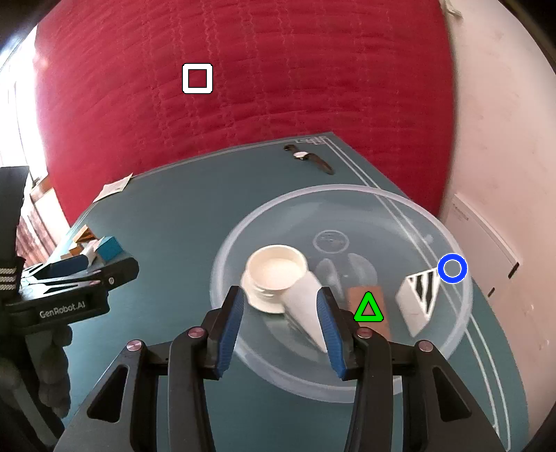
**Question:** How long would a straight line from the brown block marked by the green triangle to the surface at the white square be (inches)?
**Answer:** That's roughly 25.3 inches.

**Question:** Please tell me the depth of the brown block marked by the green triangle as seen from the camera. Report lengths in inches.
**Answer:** 5.8 inches.

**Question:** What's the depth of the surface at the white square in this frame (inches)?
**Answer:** It's about 17.5 inches away.

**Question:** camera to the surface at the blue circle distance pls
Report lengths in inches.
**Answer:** That's 5.8 inches.

